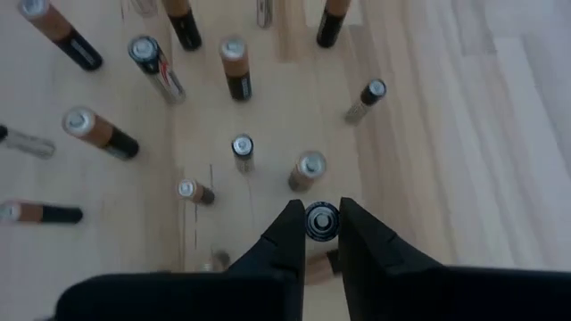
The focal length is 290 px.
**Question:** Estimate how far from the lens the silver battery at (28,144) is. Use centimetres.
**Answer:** 15.3 centimetres

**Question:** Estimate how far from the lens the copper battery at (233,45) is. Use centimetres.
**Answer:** 13.9 centimetres

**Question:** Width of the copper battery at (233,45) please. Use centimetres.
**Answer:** 1.2 centimetres

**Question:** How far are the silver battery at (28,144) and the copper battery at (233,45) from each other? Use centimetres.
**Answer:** 12.2 centimetres

